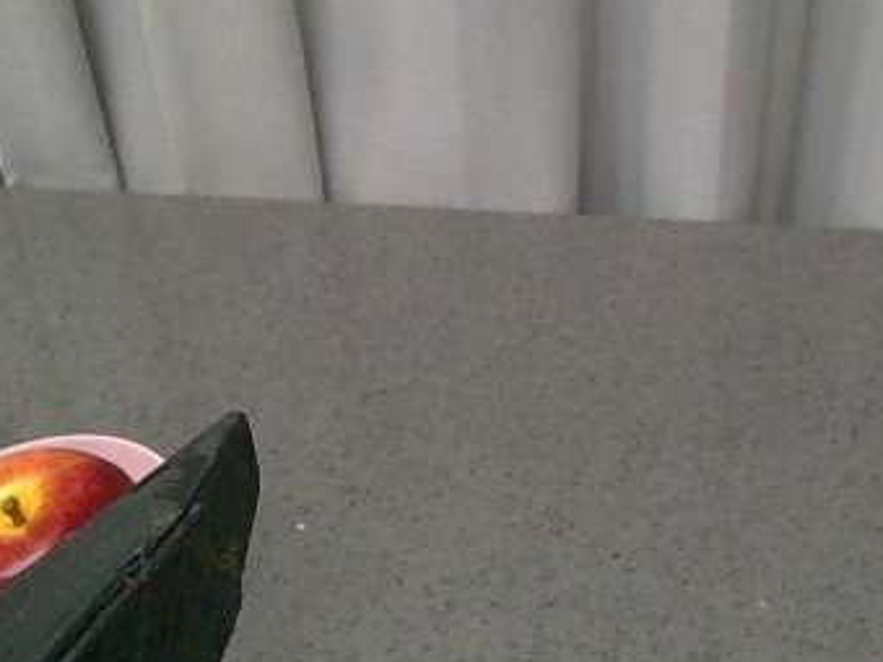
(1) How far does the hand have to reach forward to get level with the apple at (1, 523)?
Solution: About 0.168 metres
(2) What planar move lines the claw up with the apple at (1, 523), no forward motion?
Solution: Left 0.201 metres / down 0.194 metres
